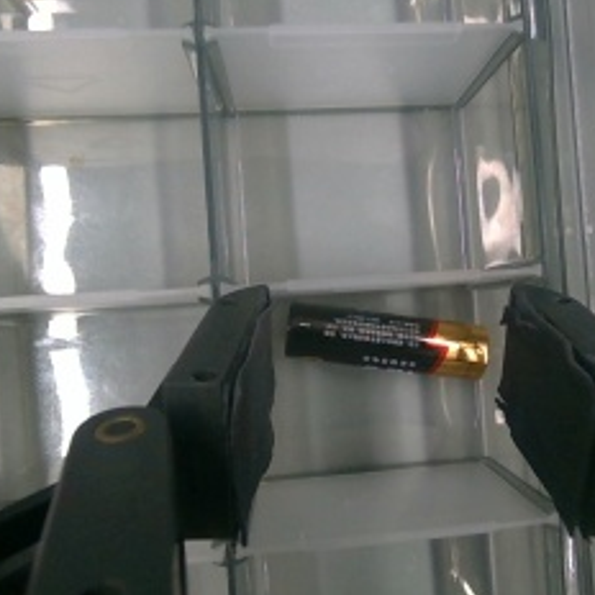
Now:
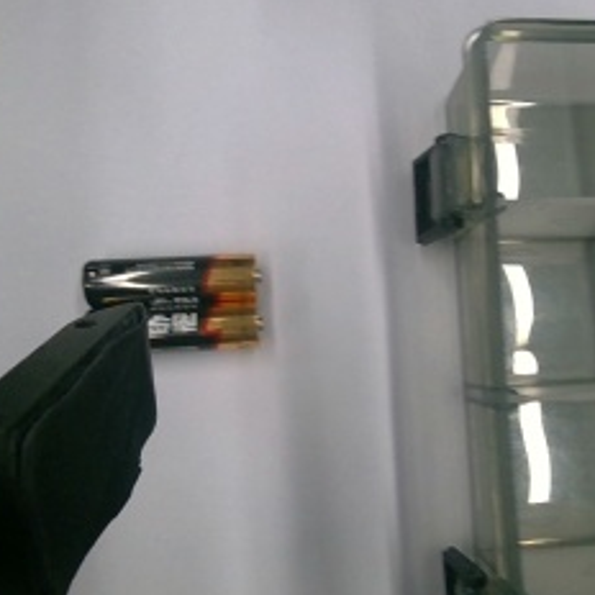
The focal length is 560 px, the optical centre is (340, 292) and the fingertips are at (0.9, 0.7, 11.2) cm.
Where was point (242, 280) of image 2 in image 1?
out of view
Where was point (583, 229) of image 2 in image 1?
[122, 99]
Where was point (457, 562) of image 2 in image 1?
out of view
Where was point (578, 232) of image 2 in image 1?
[123, 104]
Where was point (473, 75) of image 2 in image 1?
out of view
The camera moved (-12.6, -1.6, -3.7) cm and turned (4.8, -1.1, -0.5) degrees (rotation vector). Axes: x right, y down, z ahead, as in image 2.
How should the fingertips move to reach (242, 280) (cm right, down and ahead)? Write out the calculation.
Same point in image 1: out of view, so can't triangulate
Depth ≈ 16.1 cm
Right of the camera = (x - centre x) * depth / focal length = (242 - 340) * 16.1 / 560 = -2.8 cm
Down from the camera = (y - centre y) * depth / focal length = (280 - 292) * 16.1 / 560 = -0.3 cm
From the fingertips = (right, down, depth) - fingertips = (-2.8, -0.3, 16.1) - (0.9, 0.7, 11.2) = (-3.7, -1.0, 4.9) cm
Between the fingers? no
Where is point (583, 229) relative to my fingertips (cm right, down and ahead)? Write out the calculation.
Same point in image 1: (122, 99)
Lens distortion: small
With the camera's turn undone = (122, 99) rotated by (-4.8, 1.1, 0.5) degrees = (141, 150)
Disparity in x = 141 - 583 = -442 px
Pixels from centre = 141 - 340 = -199 px
Depth = (focal length * move right - pixels from centre * move ahead) / disparity = (560 * (-12.6) - (-199) * (-3.7)) / (-442) = (-7056 - 736.3) / (-442) = -7792.3 / (-442) = 17.6 cm
Right of the camera = (x - centre x) * depth / focal length = (583 - 340) * 17.6 / 560 = 7.6 cm
Down from the camera = (y - centre y) * depth / focal length = (229 - 292) * 17.6 / 560 = -2.0 cm
From the fingertips = (right, down, depth) - fingertips = (7.6, -2.0, 17.6) - (0.9, 0.7, 11.2) = (6.7, -2.7, 6.4) cm
Between the fingers? no
